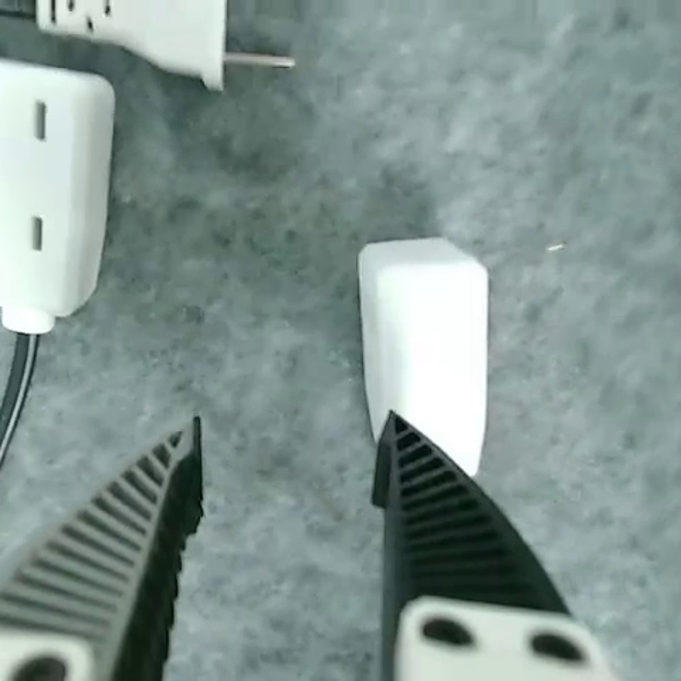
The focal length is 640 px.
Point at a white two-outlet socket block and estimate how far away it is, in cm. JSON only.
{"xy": [24, 128], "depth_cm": 11.8}
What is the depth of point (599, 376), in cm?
14.6
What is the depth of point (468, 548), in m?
0.088
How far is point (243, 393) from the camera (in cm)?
14.6
